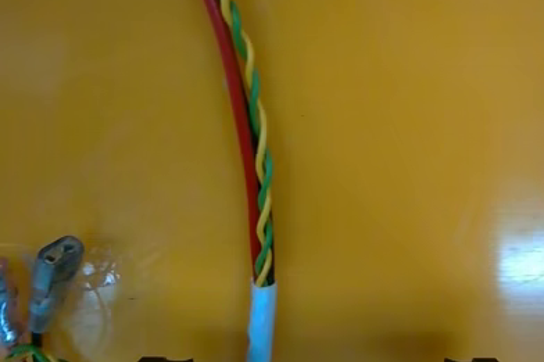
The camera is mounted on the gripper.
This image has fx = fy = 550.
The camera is 8cm above the tabletop.
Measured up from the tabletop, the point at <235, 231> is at 0cm.
